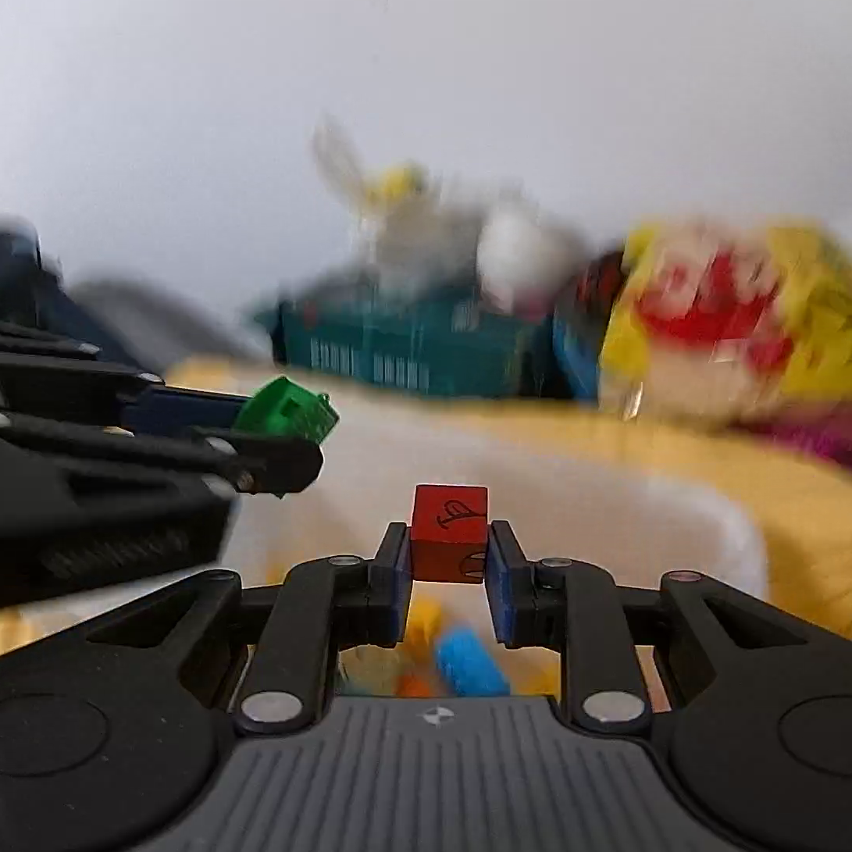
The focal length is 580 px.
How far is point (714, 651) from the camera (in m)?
0.065
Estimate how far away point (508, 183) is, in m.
0.600
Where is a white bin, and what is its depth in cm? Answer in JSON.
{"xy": [704, 525], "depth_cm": 22.5}
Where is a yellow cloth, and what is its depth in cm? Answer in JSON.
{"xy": [790, 493], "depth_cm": 29.9}
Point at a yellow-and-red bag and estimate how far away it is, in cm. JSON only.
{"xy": [751, 329], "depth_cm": 35.0}
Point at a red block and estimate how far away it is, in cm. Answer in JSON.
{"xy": [449, 534], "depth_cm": 13.3}
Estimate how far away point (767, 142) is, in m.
0.472
